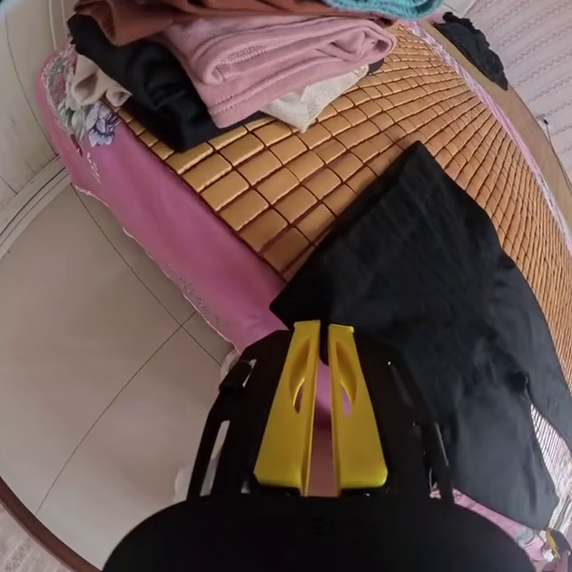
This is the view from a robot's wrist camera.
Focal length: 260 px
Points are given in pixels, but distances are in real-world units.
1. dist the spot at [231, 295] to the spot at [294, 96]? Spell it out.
twenty-one centimetres
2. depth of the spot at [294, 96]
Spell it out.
twenty-three centimetres
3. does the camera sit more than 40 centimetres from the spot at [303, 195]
nope
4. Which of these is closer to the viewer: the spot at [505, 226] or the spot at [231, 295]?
the spot at [231, 295]
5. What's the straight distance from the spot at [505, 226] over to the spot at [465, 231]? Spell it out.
nineteen centimetres
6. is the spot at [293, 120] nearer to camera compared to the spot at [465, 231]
yep
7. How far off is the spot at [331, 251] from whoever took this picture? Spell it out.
twenty-two centimetres
